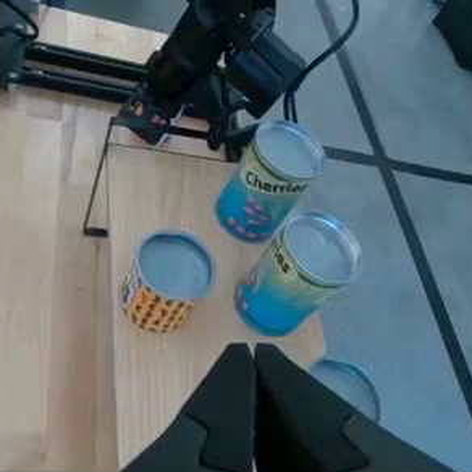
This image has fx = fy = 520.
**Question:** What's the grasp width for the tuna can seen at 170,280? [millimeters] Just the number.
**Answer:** 58

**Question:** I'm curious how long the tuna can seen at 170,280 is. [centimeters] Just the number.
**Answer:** 8.5

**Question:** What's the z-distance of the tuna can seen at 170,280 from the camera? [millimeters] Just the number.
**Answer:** 401

